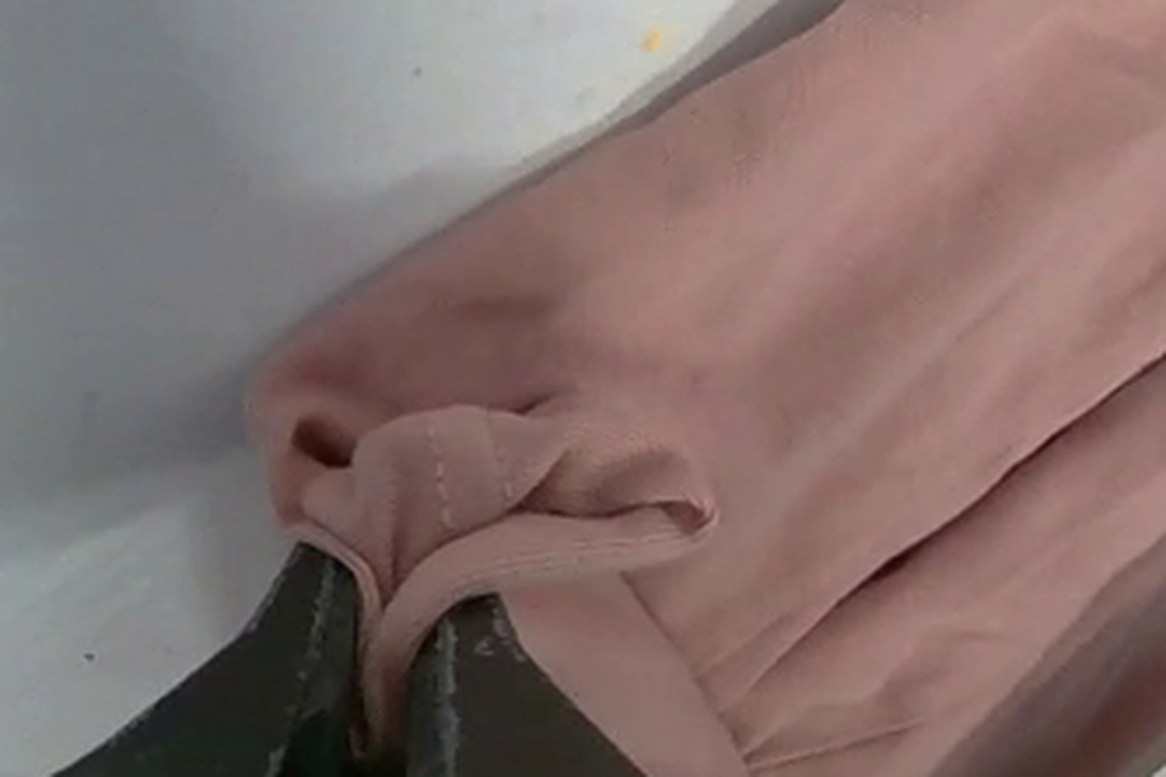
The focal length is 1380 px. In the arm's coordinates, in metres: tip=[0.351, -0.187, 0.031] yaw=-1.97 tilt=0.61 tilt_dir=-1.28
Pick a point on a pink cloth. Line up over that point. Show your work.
Pink cloth: at (912, 425)
Going straight down, the gripper lands at: (328, 466)
Offset right in the image ≈ 0.085 m
Offset up in the image ≈ -0.011 m, after correcting for the viewing angle (in raw pixels, the point is above the landing spot)
Image right, in the arm's axes = (cos(yaw), sin(yaw)) = (cos(-1.97), sin(-1.97)) = (-0.389, -0.921)
Image up, in the arm's axes = (-sin(yaw), cos(yaw)) = (0.921, -0.389)
Move = offset right × image right + offset up × image up = 0.085 × (-0.389, -0.921) + (-0.011) × (0.921, -0.389) = (-0.043, -0.074) m
Target = tip + move = (0.351, -0.187) + (-0.043, -0.074) = (0.308, -0.261) m
Length of the move = √((-0.043)² + (-0.074)²) = 0.086 m
Lined up before moving (within 0.02 m)? 0.086 ≥ 0.02, so no
